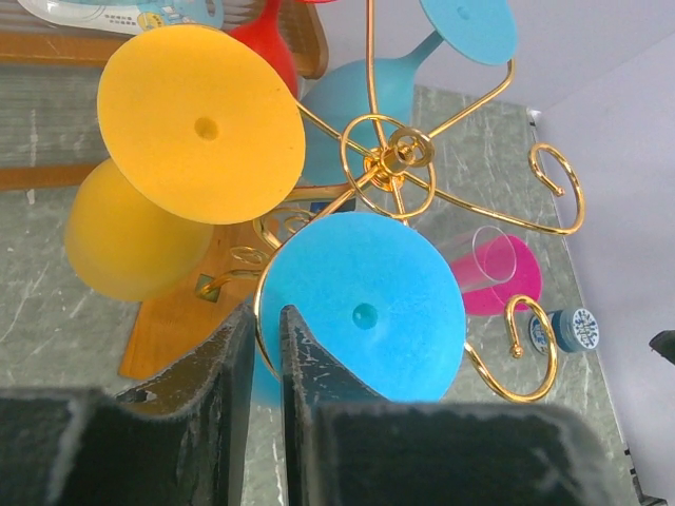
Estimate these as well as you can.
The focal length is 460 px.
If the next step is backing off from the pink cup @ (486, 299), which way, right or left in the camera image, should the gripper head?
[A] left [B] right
A
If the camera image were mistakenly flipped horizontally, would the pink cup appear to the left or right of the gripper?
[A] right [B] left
B
